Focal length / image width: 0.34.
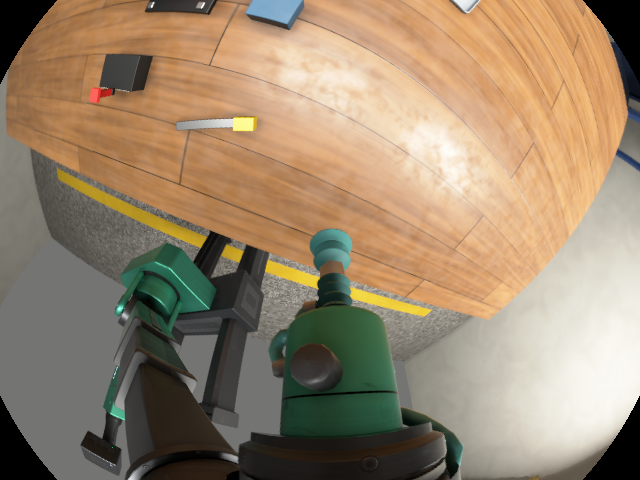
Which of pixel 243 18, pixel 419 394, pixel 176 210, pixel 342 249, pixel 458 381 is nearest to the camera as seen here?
pixel 342 249

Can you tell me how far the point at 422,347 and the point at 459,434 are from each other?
1684 millimetres

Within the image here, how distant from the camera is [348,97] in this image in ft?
1.087

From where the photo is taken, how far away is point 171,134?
349mm

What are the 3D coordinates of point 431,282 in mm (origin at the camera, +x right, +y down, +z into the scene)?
(378, 144, 650)

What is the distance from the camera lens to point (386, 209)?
48.0 centimetres

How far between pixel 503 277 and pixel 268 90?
1039 millimetres

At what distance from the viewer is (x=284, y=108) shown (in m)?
0.343

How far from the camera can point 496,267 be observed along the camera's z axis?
0.626 metres

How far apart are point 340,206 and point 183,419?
1.496ft

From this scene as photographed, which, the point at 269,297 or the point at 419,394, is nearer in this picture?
the point at 269,297

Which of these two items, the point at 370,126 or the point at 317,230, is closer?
the point at 370,126

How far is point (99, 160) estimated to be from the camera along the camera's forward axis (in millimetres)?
346

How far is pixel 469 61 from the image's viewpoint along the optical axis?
253 millimetres

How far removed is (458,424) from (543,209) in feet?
10.677

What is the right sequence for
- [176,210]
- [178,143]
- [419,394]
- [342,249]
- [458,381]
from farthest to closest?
[419,394] → [458,381] → [176,210] → [178,143] → [342,249]

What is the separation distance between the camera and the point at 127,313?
1.271 ft

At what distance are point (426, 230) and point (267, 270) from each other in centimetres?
149.7

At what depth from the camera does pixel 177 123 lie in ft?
1.072

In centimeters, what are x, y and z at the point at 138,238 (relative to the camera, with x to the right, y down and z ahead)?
(-176.5, -1.5, 156.2)

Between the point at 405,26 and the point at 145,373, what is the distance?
24.02 inches

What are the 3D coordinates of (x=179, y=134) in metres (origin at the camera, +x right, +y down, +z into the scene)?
(-0.301, -0.226, 0.352)
